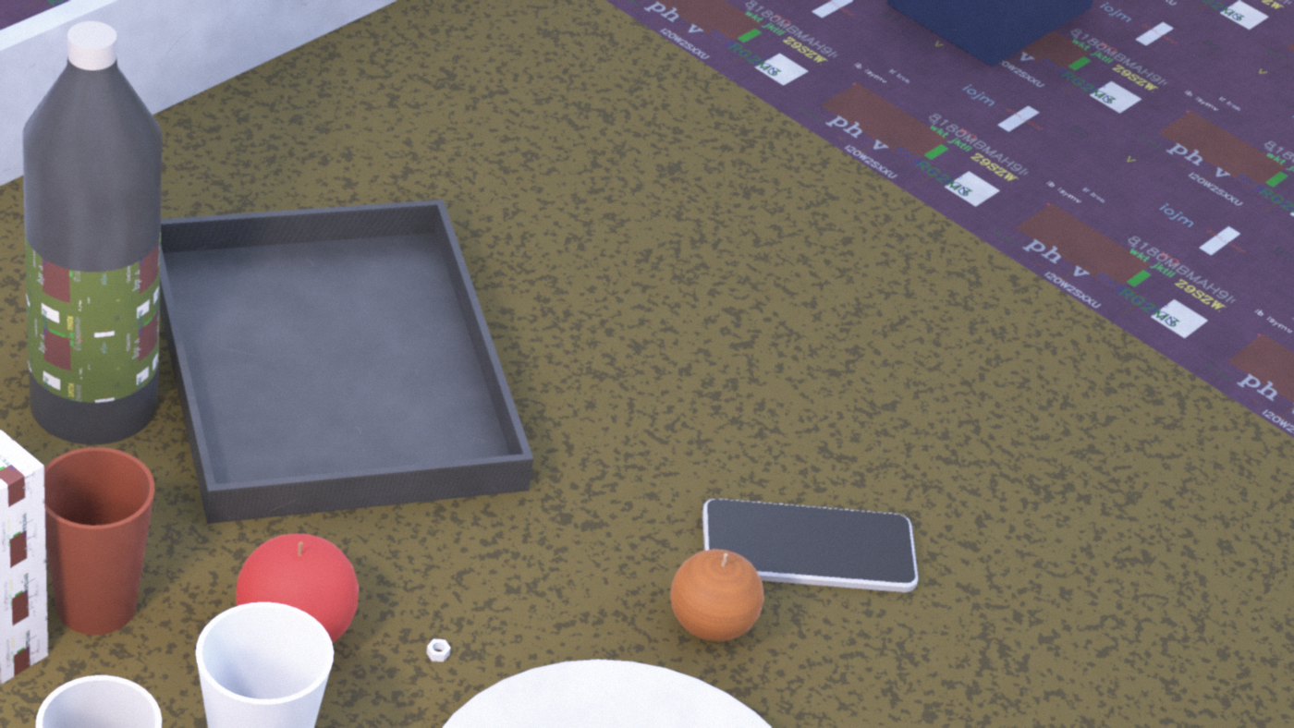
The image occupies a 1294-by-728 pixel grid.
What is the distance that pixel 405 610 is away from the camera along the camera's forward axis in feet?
5.857

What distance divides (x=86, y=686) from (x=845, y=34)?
2176 mm

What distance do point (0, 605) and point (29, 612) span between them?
30 millimetres

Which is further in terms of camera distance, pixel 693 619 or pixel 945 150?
pixel 945 150

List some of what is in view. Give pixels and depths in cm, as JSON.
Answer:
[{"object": "phone", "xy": [815, 543], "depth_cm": 187.0}, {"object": "tray", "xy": [335, 361], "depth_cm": 195.3}]

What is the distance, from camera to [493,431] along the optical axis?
1.920 metres

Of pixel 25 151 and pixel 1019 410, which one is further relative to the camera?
pixel 1019 410

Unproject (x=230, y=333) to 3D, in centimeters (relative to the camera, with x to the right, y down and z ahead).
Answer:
(-30.1, -2.2, 196.1)

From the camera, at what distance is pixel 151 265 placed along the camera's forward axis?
179.1cm

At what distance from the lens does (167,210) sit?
206.0cm

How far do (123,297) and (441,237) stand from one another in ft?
1.098

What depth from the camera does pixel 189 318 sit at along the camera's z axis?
1967 millimetres

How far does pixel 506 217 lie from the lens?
2.107 m

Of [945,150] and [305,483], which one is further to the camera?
[945,150]

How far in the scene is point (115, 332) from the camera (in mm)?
1800

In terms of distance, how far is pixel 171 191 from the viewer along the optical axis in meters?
2.077

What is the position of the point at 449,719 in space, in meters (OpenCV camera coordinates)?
(-0.123, 0.221, 1.688)

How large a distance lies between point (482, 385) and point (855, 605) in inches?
12.59
